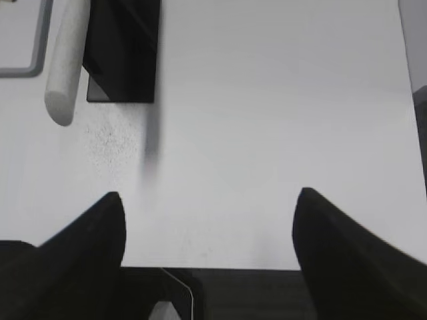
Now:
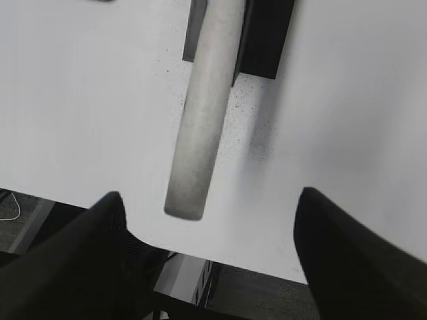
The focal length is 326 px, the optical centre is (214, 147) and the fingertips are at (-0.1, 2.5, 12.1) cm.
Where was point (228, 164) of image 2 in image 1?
[130, 168]
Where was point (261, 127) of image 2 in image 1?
[151, 138]
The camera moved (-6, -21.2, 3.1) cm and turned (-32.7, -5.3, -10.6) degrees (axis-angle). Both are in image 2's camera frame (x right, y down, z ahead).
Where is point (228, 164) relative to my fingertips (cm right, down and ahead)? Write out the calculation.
Match in image 1: (130, 168)
Lens distortion: small
Without the rotation = (130, 168) rotated by (32.7, 5.3, 10.6) degrees = (168, -47)
Disparity in y = -47 - 164 = -211 px
Pixels from centre = -47 - 147 = -194 px
Depth = (focal length * move down - pixels from centre * move ahead) / disparity = (326 * (-21.2) - (-194) * 3.1) / (-211) = (-6911.2 - (-601.4)) / (-211) = -6309.8 / (-211) = 29.9 cm
Right of the camera = (x - centre x) * depth / focal length = (228 - 214) * 29.9 / 326 = 1.3 cm
Down from the camera = (y - centre y) * depth / focal length = (164 - 147) * 29.9 / 326 = 1.6 cm
From the fingertips = (right, down, depth) - fingertips = (1.3, 1.6, 29.9) - (-0.1, 2.5, 12.1) = (1.4, -0.9, 17.8) cm
Between the fingers? no
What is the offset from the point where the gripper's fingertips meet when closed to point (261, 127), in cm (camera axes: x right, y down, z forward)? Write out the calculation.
Match in image 1: (151, 138)
Lens distortion: small
Without the rotation = (151, 138) rotated by (32.7, 5.3, 10.6) degrees = (196, -85)
Disparity in y = -85 - 127 = -212 px
Pixels from centre = -85 - 147 = -232 px
Depth = (focal length * move down - pixels from centre * move ahead) / disparity = (326 * (-21.2) - (-232) * 3.1) / (-212) = (-6911.2 - (-719.2)) / (-212) = -6192 / (-212) = 29.2 cm
Right of the camera = (x - centre x) * depth / focal length = (261 - 214) * 29.2 / 326 = 4.2 cm
Down from the camera = (y - centre y) * depth / focal length = (127 - 147) * 29.2 / 326 = -1.8 cm
From the fingertips = (right, down, depth) - fingertips = (4.2, -1.8, 29.2) - (-0.1, 2.5, 12.1) = (4.3, -4.3, 17.1) cm
Between the fingers? no
